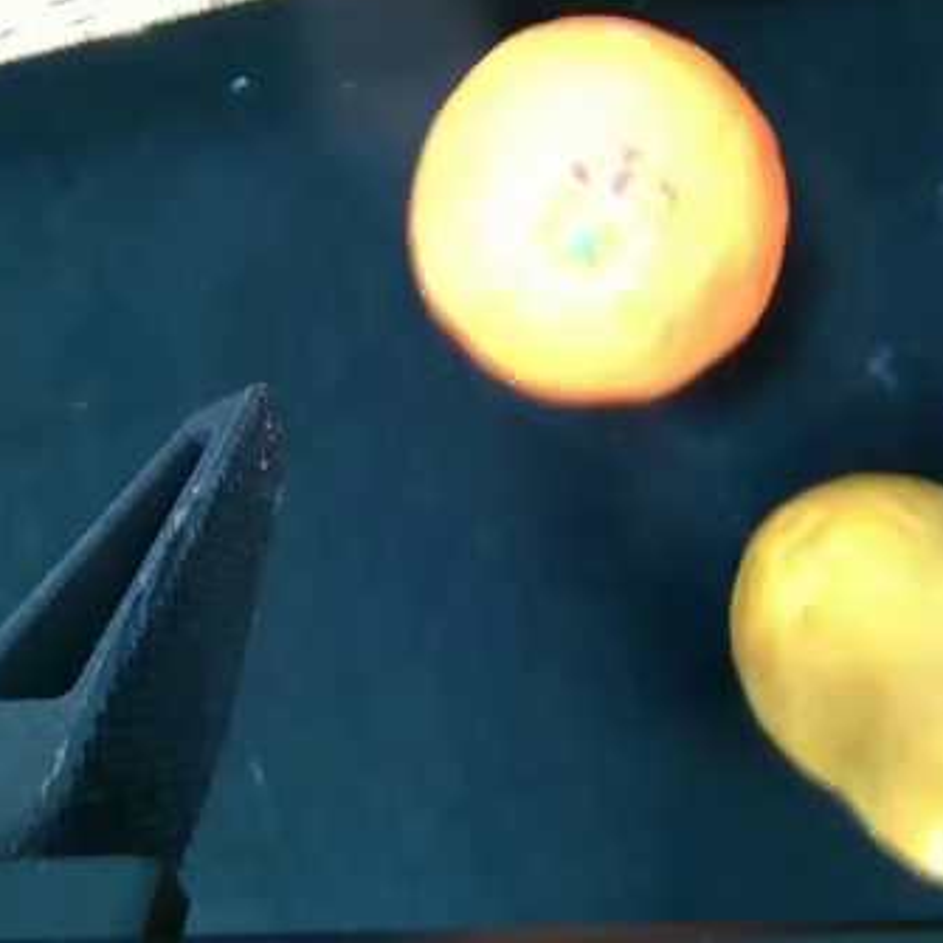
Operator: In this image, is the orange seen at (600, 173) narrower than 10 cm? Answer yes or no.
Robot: yes
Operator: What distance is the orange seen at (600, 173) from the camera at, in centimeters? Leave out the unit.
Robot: 14.7
